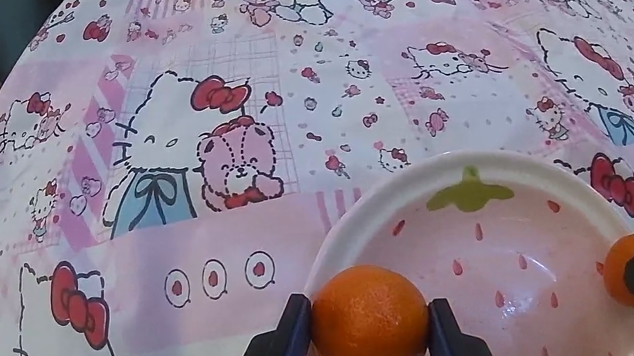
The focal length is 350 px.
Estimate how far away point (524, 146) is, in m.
0.193
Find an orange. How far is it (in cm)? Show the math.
Pixel: (369, 315)
Edge pixels: (311, 325), (428, 325)
Apparent size = 428 - 311 = 117 px
Real size ≈ 3.7 cm
Distance from the camera = focal length × real size / apparent size = 350 × 3.7 / 117 = 11.1 cm
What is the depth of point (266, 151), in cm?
17.6
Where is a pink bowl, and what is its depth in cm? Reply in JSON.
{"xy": [516, 265], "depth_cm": 17.8}
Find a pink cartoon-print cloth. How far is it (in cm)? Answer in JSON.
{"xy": [174, 145], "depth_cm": 17.6}
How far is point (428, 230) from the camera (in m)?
0.176
